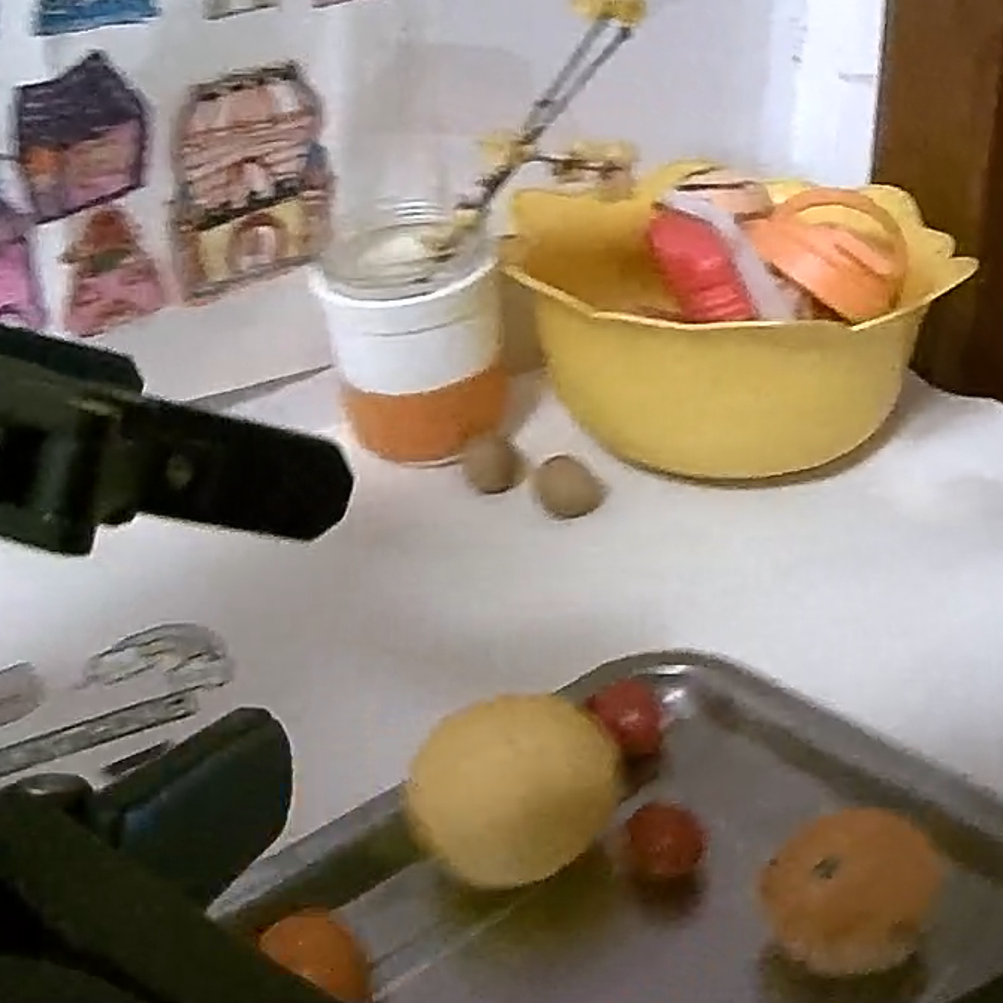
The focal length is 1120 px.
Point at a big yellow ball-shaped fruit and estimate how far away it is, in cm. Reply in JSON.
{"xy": [517, 779], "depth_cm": 29.6}
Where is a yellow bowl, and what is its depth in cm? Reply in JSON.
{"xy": [700, 401], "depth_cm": 45.9}
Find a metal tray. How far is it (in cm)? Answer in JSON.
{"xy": [576, 948], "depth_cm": 29.4}
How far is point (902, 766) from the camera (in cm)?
33.5
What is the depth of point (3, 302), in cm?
42.2
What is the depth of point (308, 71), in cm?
46.6
